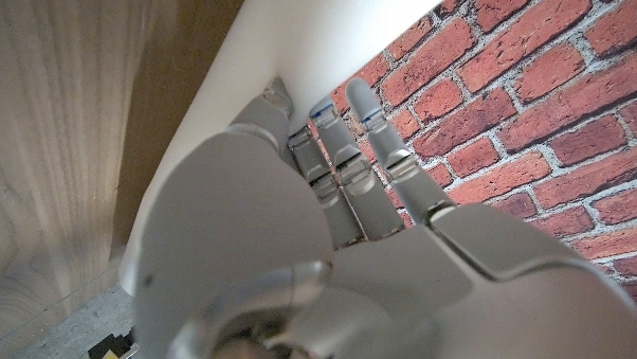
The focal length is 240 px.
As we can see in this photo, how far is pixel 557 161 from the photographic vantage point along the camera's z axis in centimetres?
44.1

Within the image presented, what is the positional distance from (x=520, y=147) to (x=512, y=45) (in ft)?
0.564

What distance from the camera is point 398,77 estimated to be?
505mm

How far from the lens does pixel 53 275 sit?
0.314m

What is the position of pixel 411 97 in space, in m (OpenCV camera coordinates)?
(0.198, -0.159, 0.509)

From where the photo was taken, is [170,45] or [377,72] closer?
[170,45]

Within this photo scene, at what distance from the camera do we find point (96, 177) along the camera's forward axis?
213 mm

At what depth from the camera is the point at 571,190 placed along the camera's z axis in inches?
17.64

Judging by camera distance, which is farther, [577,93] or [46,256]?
[577,93]

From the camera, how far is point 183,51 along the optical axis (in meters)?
0.169

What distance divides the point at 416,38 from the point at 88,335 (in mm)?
993

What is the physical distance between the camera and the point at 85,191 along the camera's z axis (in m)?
0.216

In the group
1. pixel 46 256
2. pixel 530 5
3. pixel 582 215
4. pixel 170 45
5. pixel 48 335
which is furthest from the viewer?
pixel 48 335

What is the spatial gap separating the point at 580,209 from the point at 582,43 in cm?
27.7

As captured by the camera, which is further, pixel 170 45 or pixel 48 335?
pixel 48 335

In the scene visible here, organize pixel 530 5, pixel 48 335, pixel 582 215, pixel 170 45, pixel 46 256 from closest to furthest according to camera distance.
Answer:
pixel 170 45, pixel 46 256, pixel 530 5, pixel 582 215, pixel 48 335

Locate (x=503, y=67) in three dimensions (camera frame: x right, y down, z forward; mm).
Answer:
(329, -183, 424)

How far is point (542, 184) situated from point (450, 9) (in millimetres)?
358

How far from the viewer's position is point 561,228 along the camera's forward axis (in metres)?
0.480

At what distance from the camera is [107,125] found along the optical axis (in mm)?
173

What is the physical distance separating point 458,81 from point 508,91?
0.085 m

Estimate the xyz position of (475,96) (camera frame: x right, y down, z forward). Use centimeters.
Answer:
(30.3, -14.6, 45.9)

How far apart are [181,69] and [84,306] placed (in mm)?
731
